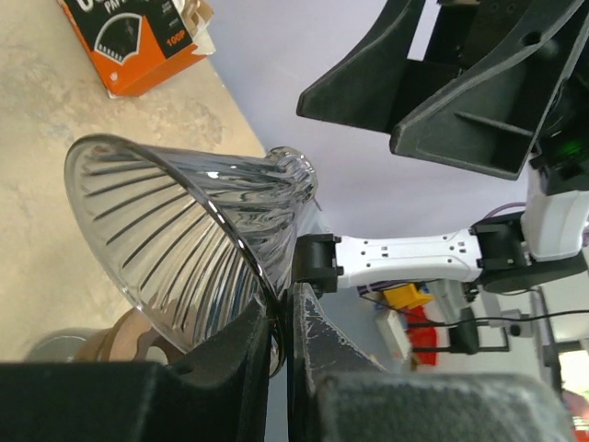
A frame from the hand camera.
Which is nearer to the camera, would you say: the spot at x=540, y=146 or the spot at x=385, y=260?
The spot at x=540, y=146
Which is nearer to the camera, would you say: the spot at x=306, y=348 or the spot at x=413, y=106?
The spot at x=306, y=348
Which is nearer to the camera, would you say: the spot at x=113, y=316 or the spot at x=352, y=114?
The spot at x=352, y=114
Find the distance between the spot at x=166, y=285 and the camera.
Roughly 17.8 cm
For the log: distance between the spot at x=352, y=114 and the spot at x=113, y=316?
Roughly 33.7 cm
